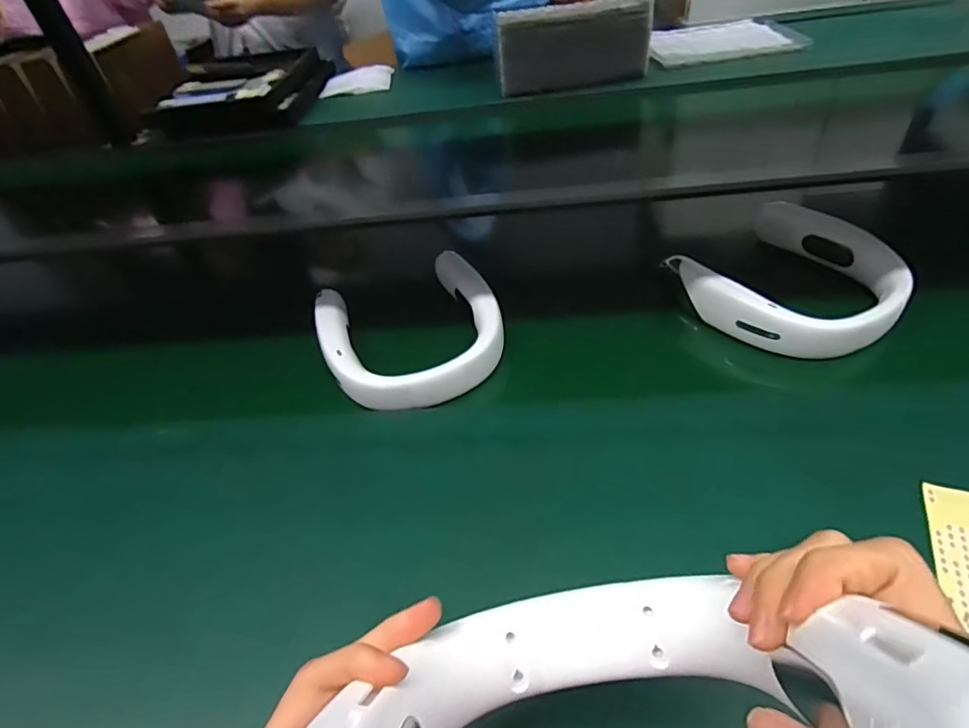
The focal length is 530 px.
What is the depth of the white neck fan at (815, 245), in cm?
56.0
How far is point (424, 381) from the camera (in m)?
0.550
